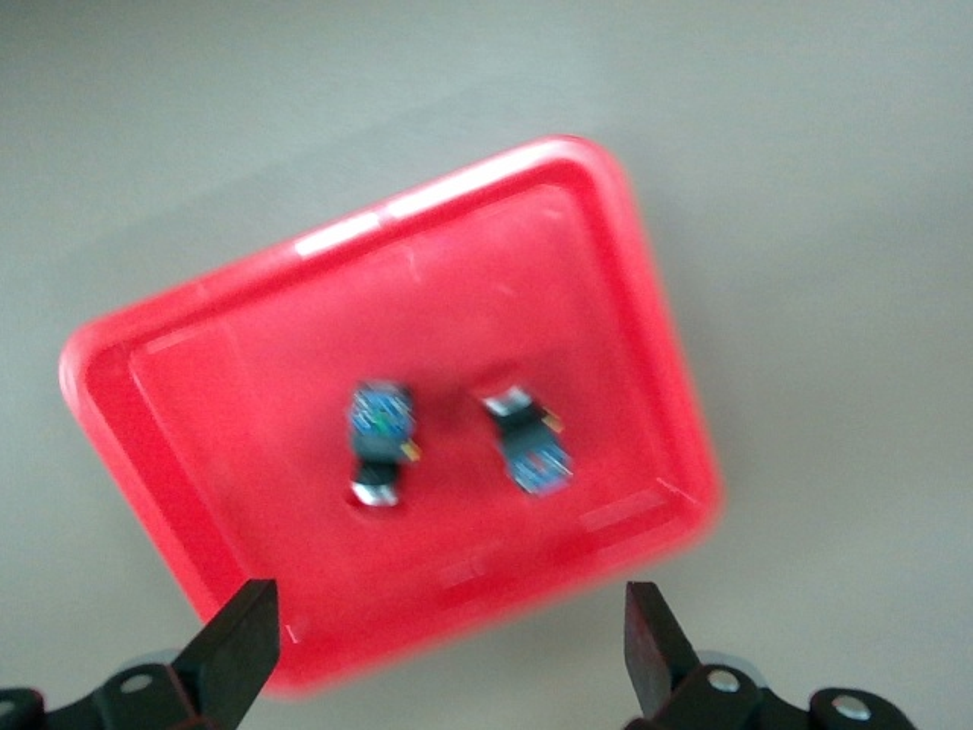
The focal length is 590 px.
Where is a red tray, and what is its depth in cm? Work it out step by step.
Position in the image: (502, 274)
Opposite edges: (147, 529), (669, 320)
Span in the image = sqrt((669 - 147)**2 + (529 - 320)**2) = 562 px
Actual span ~ 34.2 cm
Distance = focal length * actual span / span in the image = 590 * 34.2 / 562 = 35.9 cm
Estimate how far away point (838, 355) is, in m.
0.395
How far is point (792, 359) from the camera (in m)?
0.394
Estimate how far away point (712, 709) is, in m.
0.097
